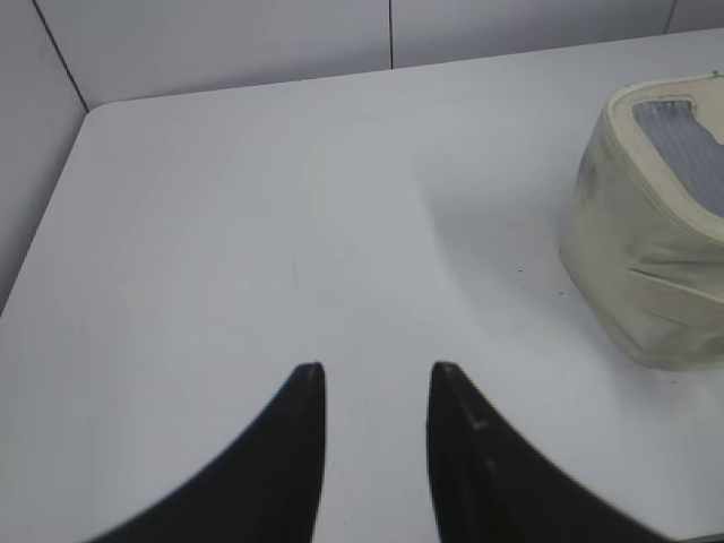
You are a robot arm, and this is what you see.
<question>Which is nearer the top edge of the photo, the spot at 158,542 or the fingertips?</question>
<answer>the fingertips</answer>
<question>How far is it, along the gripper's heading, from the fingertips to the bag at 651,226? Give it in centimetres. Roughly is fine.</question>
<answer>21 centimetres</answer>
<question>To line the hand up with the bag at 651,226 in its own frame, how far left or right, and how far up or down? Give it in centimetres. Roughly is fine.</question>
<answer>16 centimetres to the right; 3 centimetres down</answer>
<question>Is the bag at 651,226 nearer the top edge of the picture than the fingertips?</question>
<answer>yes</answer>
